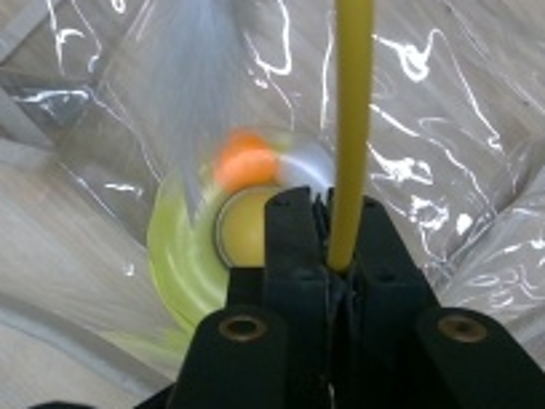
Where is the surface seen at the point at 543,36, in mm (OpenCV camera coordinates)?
(143, -89, 307)

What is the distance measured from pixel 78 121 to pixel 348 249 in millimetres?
218

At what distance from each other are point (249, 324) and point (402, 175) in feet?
0.76

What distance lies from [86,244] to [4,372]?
0.07 m

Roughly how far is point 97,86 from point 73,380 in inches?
5.54

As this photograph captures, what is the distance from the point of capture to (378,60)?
0.966 ft

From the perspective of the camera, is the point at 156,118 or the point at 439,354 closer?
the point at 439,354

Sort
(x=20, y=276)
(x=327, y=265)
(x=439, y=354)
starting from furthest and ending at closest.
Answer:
(x=20, y=276)
(x=327, y=265)
(x=439, y=354)

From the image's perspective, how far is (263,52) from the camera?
287 mm

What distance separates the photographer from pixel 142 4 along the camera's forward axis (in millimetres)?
280

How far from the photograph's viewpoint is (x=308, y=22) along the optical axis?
28.9cm

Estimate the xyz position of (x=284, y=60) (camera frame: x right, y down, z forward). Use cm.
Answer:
(0.6, -7.2, 28.8)

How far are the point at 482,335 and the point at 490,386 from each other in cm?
1.1

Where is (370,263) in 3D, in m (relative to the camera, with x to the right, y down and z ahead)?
(0.014, 0.009, 0.086)

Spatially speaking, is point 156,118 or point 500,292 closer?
point 156,118

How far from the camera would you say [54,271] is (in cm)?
27.5

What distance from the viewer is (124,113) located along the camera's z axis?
0.914 ft

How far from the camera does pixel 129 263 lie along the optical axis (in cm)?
27.9

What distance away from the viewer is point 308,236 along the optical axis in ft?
0.32

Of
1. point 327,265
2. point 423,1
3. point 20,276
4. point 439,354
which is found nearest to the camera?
point 439,354

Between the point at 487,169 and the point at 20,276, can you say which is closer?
the point at 20,276

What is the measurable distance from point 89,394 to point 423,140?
0.21 meters

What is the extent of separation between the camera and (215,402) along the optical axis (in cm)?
6.1
